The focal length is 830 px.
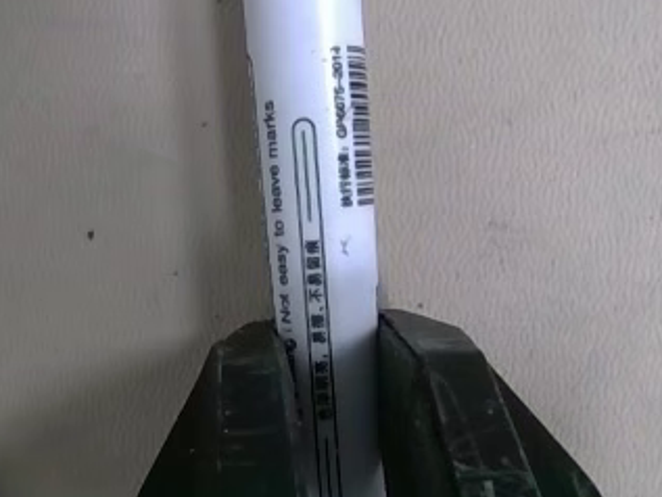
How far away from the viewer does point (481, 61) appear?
0.106 meters

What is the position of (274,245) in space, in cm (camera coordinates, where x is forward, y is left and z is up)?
(9.5, 0.7, 0.0)

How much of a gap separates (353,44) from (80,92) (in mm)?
37

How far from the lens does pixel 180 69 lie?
106mm

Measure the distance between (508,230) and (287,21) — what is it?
3.9cm

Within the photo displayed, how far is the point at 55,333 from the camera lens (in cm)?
10.8

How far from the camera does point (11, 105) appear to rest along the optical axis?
0.105 metres

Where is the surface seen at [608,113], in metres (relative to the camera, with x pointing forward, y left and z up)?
(0.107, -0.034, 0.017)

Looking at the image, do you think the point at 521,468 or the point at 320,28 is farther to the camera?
the point at 320,28

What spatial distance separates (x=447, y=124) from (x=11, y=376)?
6.7cm

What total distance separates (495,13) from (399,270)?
0.113 ft

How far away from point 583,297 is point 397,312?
26 millimetres

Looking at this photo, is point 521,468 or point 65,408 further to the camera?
point 65,408

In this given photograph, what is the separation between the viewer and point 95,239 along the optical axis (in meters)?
0.107

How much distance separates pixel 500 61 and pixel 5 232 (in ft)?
0.224

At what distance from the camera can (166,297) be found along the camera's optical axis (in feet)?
0.354

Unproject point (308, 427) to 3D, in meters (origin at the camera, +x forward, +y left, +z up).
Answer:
(0.094, 0.003, -0.020)

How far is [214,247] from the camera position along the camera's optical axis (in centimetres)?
10.8

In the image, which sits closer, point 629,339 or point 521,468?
point 521,468

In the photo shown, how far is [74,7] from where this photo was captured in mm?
105

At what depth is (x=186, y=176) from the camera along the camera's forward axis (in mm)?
107
